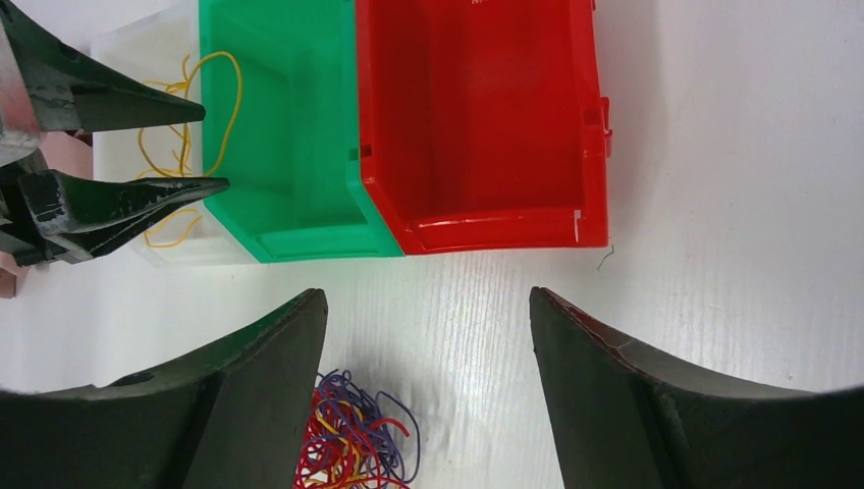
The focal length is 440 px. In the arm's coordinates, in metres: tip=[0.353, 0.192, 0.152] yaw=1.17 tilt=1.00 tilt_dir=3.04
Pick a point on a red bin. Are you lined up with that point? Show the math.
Red bin: pixel (487, 134)
Spot straight below the gripper: (519, 281)
Error right in the image ≈ -0.020 m
Error up in the image ≈ 0.095 m
Image right, in the arm's axes = (cos(yaw), sin(yaw)) = (cos(1.17), sin(1.17)) = (0.390, 0.921)
Image up, in the arm's axes = (-sin(yaw), cos(yaw)) = (-0.921, 0.390)
Move = error right * image right + error up * image up = -0.020 * (0.390, 0.921) + 0.095 * (-0.921, 0.390) = (-0.095, 0.019) m
Target = tip + move = (0.353, 0.192) + (-0.095, 0.019) = (0.258, 0.211) m
Distance to move = sqrt((-0.095)^2 + 0.019^2) = 0.097 m
Lined up (within 0.02 m)? 0.097 >= 0.02, so no
